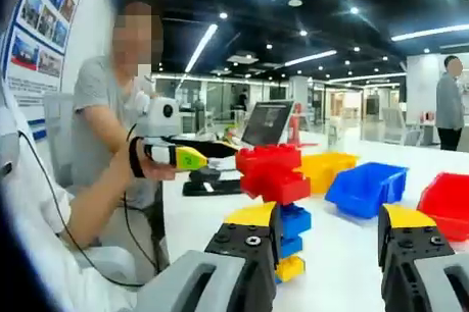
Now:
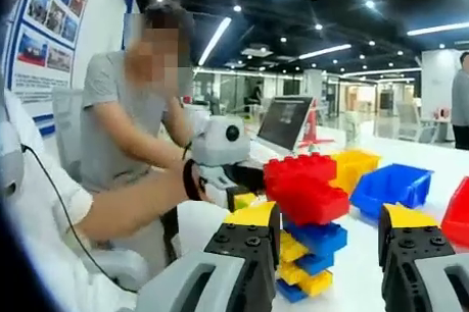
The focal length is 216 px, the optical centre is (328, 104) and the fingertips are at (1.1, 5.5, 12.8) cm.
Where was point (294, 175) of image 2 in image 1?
[262, 161]
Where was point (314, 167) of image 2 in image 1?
[280, 156]
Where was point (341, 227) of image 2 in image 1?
[305, 210]
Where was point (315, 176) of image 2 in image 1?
[281, 163]
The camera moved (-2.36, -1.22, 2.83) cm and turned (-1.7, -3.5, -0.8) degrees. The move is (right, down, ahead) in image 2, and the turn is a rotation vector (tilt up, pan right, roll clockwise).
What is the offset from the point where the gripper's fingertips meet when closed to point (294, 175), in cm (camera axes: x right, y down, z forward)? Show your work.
In image 1: (262, 161)
Lens distortion: small
With the camera's turn undone = (262, 161) rotated by (1.7, 3.5, 0.8) degrees = (276, 153)
Parallax in y = 153 - 175 = -22 px
Pixels from centre = 153 - 104 = 49 px
Depth = (focal length * move down - pixels from centre * move ahead) / parallax = (216 * (-1.22) - 49 * 2.83) / (-22) = (-263.52 - 138.67) / (-22) = -402.19 / (-22) = 18.3 cm
Right of the camera: about -2.9 cm
Down from the camera: about 6.3 cm
From the fingertips = (right, down, depth) - fingertips = (-2.9, 6.3, 18.3) - (1.1, 5.5, 12.8) = (-4.0, 0.8, 5.5) cm
Between the fingers? no
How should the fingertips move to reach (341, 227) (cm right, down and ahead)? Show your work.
In image 1: (305, 210)
Lens distortion: too large to triangulate
Depth by eye: about 17.1 cm
Right of the camera: about 1.2 cm
Down from the camera: about 11.1 cm
From the fingertips = (right, down, depth) - fingertips = (1.2, 11.1, 17.1) - (1.1, 5.5, 12.8) = (0.1, 5.6, 4.3) cm
Between the fingers? no
